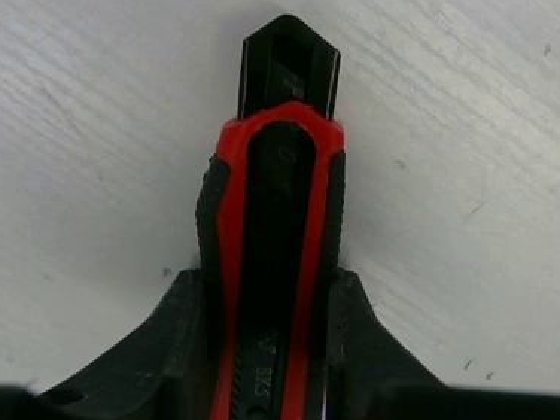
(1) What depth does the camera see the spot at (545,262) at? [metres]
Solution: Relative to the camera, the spot at (545,262) sits at a depth of 0.150 m.
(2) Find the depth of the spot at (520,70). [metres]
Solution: Judging by eye, the spot at (520,70) is 0.132 m from the camera.
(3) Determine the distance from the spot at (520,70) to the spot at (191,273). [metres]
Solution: Measured in 3D, the distance from the spot at (520,70) to the spot at (191,273) is 0.090 m.
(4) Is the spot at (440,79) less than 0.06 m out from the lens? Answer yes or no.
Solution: No.
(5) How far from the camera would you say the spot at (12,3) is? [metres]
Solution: The spot at (12,3) sits 0.126 m from the camera.
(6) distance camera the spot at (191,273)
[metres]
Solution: The camera sees the spot at (191,273) at a depth of 0.140 m.
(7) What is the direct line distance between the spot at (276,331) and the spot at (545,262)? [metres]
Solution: As the crow flies, the spot at (276,331) to the spot at (545,262) is 0.074 m.
